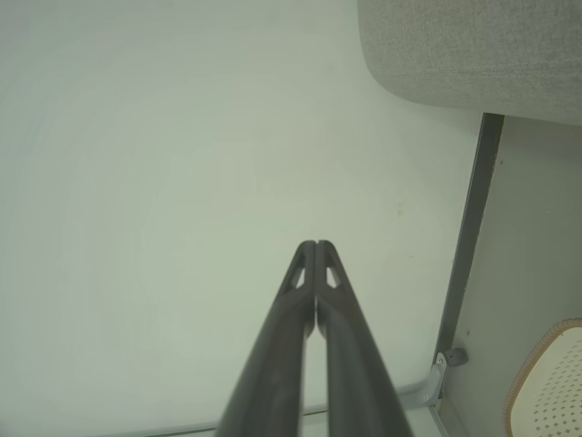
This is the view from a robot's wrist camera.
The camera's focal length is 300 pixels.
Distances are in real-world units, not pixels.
distance from the spot at pixel column 442, row 191 to the spot at pixel column 172, row 140: 56 cm
distance from the spot at pixel column 388, row 295 to the spot at pixel column 180, row 213: 53 cm
distance from the spot at pixel column 345, row 212 to the spot at pixel column 550, row 395: 48 cm
which farther the spot at pixel column 388, row 295 or the spot at pixel column 345, row 212: The spot at pixel column 388, row 295
the spot at pixel column 172, row 140 distance from viewpoint: 56 cm
the spot at pixel column 442, row 191 depth estimate: 63 cm
